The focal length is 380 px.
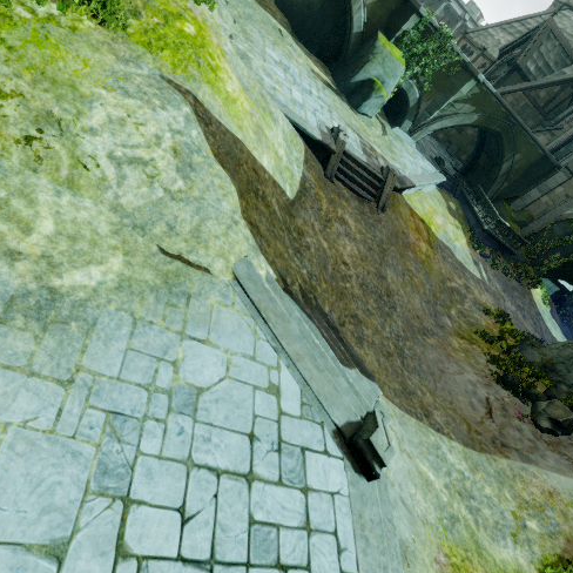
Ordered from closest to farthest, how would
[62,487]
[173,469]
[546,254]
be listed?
[62,487] → [173,469] → [546,254]

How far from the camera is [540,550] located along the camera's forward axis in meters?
8.70

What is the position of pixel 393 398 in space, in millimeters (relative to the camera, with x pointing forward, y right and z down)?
(9772, 2681, 2835)

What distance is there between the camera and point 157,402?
4598 mm

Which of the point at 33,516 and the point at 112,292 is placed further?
the point at 112,292

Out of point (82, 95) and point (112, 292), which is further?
point (82, 95)

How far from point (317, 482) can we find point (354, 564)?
42.8 inches

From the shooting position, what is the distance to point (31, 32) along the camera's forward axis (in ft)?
18.6

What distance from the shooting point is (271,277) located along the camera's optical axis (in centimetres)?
766

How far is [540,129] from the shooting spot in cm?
2918

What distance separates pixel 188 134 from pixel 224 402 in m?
5.05

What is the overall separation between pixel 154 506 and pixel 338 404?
11.7ft

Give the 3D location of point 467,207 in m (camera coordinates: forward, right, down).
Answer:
(27.13, 12.53, -5.53)

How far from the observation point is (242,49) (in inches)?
552

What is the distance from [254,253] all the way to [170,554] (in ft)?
16.8

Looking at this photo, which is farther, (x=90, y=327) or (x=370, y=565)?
(x=370, y=565)

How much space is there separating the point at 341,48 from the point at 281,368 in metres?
22.1

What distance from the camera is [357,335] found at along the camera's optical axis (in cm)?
1039

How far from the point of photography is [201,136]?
7520mm

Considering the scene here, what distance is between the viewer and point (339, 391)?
6875 mm

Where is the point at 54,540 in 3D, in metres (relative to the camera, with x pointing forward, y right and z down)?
(3.28, -2.10, 2.30)

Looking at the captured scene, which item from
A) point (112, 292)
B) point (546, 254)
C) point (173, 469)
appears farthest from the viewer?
point (546, 254)

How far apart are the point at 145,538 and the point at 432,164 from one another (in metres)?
26.8
